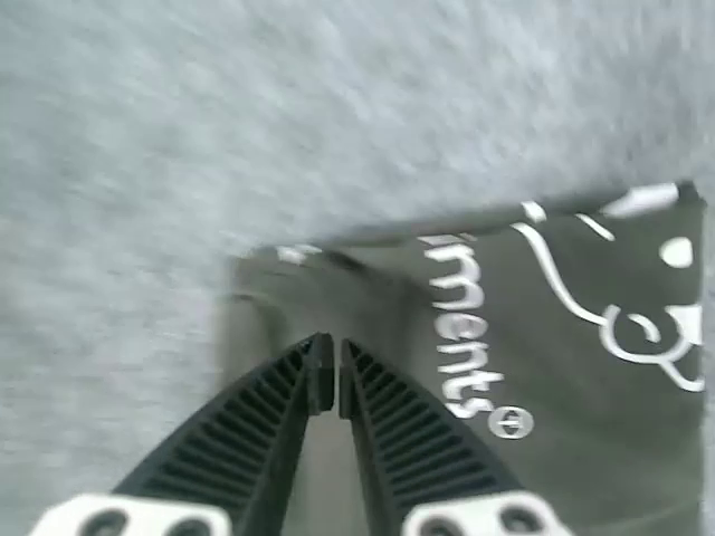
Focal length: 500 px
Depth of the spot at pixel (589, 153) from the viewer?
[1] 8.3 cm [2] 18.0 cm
2

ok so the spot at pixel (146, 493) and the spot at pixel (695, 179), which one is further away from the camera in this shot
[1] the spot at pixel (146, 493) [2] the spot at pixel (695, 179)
2

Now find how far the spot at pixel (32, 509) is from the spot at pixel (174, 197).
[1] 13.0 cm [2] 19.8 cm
1

